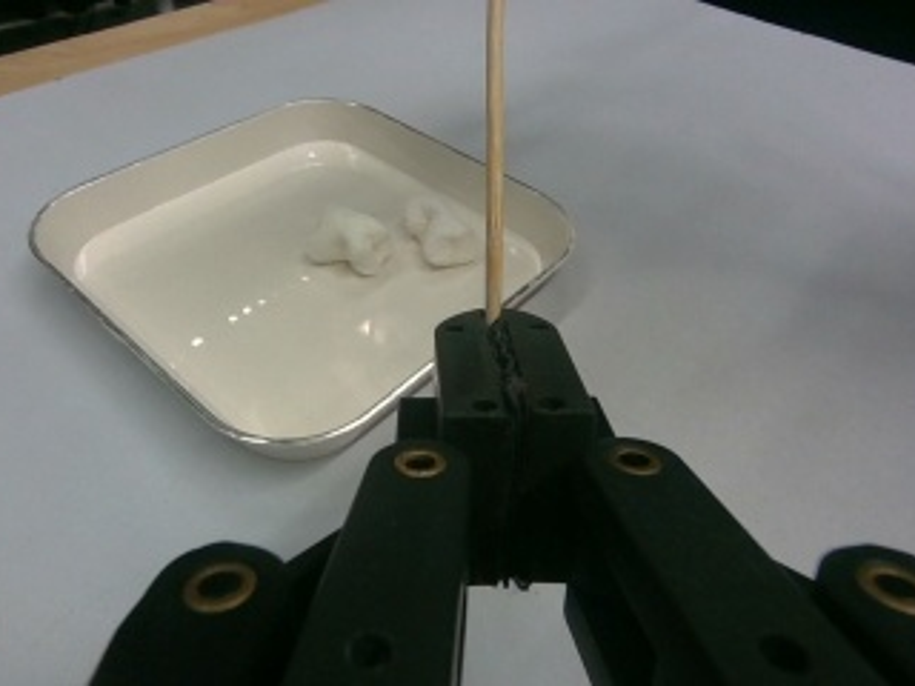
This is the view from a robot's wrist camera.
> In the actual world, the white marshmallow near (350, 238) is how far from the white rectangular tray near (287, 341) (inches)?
1.9 in
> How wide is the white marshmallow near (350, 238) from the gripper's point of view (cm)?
2.8 cm
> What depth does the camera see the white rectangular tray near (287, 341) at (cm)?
20.3 cm
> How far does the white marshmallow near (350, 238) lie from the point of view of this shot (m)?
0.229 m
